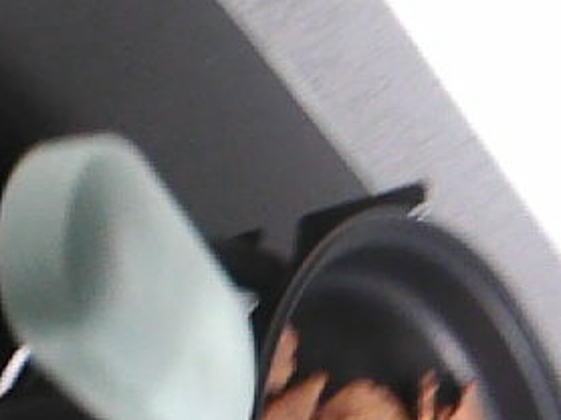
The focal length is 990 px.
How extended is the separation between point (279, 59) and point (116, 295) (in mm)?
268

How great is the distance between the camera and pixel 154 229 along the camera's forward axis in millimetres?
135

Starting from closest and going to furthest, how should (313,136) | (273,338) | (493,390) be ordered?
(273,338)
(493,390)
(313,136)

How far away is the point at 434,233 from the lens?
263 mm

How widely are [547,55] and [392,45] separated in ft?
0.233

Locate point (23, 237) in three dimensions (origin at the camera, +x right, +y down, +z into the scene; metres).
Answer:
(-0.031, 0.003, 0.120)

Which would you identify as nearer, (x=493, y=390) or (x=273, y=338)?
(x=273, y=338)

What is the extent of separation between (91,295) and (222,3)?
0.254 m

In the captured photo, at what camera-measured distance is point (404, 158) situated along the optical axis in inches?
17.40

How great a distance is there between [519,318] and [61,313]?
0.199 meters

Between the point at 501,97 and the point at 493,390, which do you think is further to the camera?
the point at 501,97

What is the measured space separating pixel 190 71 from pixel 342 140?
9.0cm

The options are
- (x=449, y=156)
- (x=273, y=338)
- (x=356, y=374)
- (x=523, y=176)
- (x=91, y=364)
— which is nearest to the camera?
(x=91, y=364)

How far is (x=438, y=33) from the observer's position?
0.468m

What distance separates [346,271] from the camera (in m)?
0.252

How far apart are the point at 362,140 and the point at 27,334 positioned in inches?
12.12

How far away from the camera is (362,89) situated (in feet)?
1.402

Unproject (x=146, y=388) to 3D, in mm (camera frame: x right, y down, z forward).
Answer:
(-18, 24, 133)

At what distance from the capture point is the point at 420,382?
275mm

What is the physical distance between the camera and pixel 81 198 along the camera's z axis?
0.399 ft

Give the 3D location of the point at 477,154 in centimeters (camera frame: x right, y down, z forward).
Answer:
(9.9, -2.8, 50.1)

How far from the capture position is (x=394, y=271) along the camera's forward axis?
0.870 feet

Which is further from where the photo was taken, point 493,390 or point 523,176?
point 523,176
